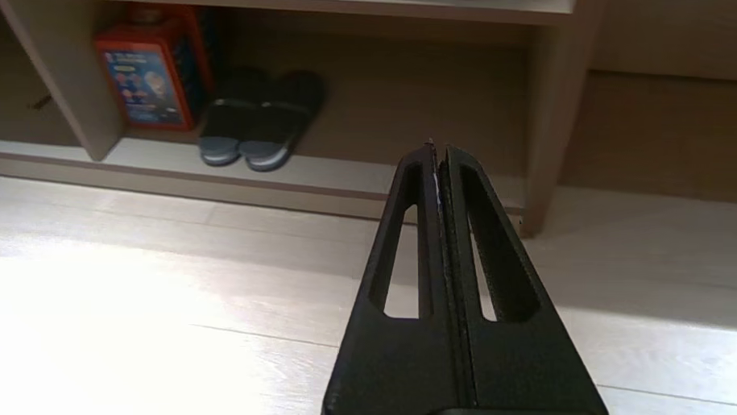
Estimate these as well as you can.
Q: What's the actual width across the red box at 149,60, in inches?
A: ~6.3in
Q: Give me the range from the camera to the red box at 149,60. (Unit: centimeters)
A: ~93.1cm
